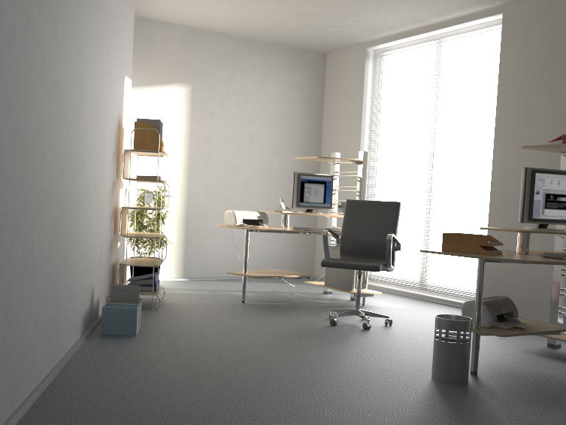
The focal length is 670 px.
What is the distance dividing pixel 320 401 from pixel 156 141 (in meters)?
3.30

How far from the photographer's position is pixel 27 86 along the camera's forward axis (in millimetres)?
2814

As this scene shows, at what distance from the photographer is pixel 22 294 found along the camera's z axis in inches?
112

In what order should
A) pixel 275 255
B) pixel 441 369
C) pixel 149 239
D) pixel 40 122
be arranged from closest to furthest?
pixel 40 122
pixel 441 369
pixel 149 239
pixel 275 255

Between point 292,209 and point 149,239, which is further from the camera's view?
point 292,209

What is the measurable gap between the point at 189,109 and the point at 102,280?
3.22 metres

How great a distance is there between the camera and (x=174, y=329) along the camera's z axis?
4912 mm

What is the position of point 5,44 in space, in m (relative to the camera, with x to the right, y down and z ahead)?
(-1.05, -0.63, 2.49)

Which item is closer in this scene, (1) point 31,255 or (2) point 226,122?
(1) point 31,255

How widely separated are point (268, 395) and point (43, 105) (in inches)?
71.1

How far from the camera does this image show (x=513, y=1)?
650cm

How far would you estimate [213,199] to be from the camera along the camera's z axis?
8135 millimetres

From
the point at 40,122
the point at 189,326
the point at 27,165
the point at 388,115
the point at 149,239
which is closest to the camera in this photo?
the point at 27,165

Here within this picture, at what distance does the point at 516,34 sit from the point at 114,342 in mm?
4714

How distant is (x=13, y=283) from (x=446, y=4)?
530 centimetres

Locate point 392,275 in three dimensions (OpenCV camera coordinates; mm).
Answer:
(1282, 741, 7858)

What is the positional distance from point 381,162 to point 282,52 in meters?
1.90

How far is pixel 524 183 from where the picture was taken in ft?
15.0

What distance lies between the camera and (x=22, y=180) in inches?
110

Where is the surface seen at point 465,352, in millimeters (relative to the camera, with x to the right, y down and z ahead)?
(1048, 805, 3862)

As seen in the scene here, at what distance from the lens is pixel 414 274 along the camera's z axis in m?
7.57

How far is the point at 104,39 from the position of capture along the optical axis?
482cm

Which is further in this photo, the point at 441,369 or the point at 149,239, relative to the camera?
the point at 149,239
